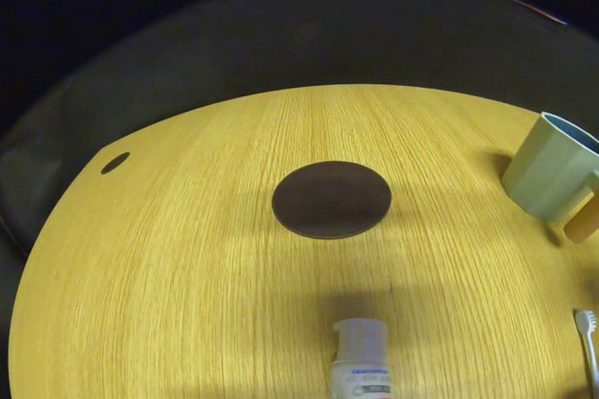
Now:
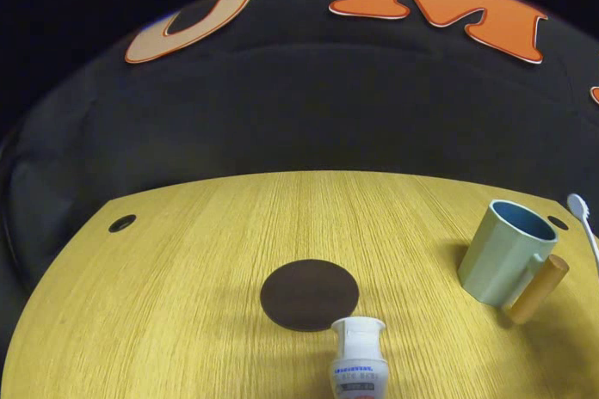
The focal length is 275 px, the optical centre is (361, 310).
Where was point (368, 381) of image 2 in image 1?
moved
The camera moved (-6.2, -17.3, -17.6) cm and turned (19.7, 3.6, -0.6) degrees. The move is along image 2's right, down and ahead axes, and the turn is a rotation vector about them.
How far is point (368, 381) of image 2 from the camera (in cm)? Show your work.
Match in image 1: it moved, so can't triangulate
Depth ~ 11.9 cm
